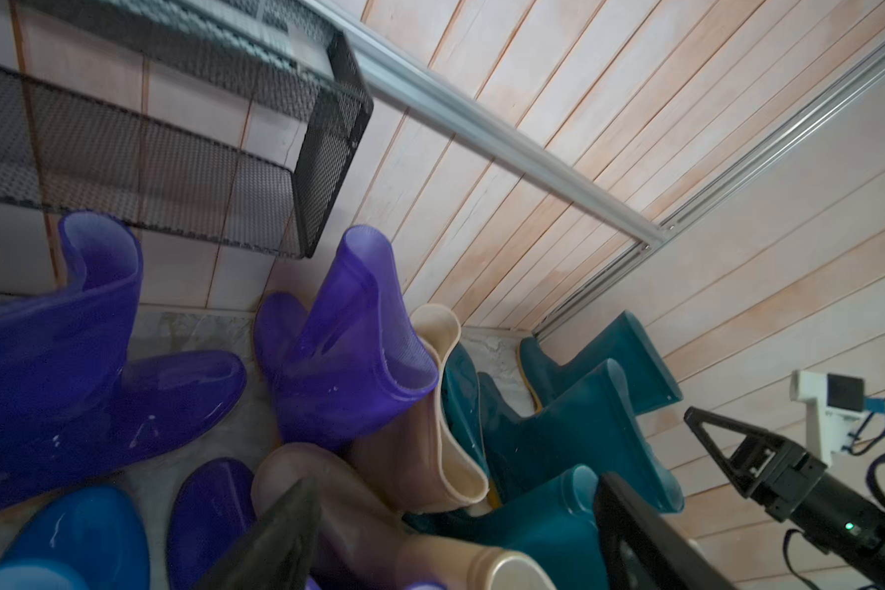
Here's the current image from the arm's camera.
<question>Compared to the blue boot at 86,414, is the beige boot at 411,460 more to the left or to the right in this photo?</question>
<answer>Right</answer>
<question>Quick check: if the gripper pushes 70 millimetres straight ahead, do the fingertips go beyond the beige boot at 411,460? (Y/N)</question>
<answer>N</answer>
